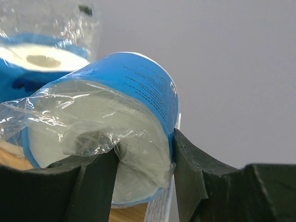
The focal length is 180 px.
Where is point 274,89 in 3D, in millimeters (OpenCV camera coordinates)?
(224, -37, 329)

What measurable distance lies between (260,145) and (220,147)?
80mm

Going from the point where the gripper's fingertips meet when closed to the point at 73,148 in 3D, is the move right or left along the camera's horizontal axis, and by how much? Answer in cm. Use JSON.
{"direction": "left", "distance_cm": 4.2}

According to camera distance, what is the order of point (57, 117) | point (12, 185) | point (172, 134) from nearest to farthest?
1. point (12, 185)
2. point (57, 117)
3. point (172, 134)

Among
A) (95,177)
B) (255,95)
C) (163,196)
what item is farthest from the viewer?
(255,95)

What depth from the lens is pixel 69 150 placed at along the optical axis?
11.1 centimetres

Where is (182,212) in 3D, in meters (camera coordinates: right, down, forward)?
(0.016, 0.052, 0.091)

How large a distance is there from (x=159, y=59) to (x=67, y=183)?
1.040 ft

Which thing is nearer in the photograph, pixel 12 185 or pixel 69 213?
pixel 12 185

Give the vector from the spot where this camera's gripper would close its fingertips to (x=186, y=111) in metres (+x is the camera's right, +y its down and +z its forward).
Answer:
(0.079, -0.014, 0.235)

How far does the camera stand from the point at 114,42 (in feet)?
1.144

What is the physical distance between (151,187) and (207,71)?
270 millimetres

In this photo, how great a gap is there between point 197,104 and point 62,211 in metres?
0.338

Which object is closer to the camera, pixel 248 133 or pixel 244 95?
pixel 244 95

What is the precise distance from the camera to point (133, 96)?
105 mm

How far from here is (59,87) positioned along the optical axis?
10.5 centimetres

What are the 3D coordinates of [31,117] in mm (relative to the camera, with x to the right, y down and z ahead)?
(-70, 4, 105)

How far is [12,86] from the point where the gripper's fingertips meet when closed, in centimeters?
14.5

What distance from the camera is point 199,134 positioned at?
0.400 meters

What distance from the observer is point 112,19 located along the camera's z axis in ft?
1.096

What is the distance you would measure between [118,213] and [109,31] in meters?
0.303

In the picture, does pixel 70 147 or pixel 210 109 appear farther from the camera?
pixel 210 109

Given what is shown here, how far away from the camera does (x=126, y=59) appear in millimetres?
141

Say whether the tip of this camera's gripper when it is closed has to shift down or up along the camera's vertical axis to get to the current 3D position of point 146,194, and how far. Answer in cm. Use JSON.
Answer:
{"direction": "down", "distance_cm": 4.1}

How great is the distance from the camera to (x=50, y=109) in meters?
0.107

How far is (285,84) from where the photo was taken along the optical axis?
32.3 cm
